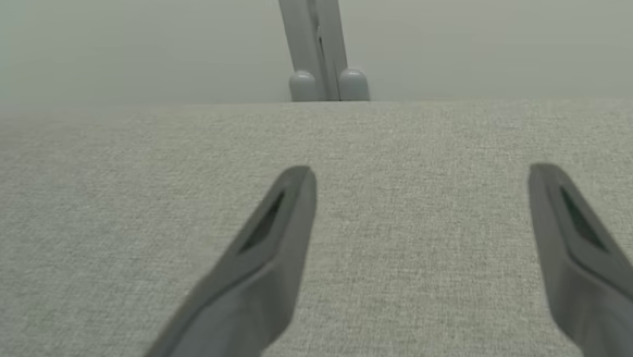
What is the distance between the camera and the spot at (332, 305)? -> 0.230 m
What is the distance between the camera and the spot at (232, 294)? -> 0.082 m
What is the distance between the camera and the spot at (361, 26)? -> 0.681 m
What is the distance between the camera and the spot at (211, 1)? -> 0.709 m
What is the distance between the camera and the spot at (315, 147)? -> 0.339 m
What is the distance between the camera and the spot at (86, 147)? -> 0.386 m
